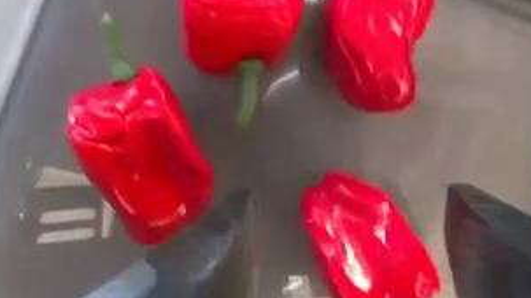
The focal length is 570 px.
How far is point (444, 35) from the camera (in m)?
0.16
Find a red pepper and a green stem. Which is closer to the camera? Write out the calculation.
Red pepper: at (144, 163), depth ≈ 11.2 cm
Green stem: at (113, 37), depth ≈ 13.9 cm
Comparison: 11.2 < 13.9
Answer: red pepper
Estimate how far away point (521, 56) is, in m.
0.16
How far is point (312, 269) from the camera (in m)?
0.15
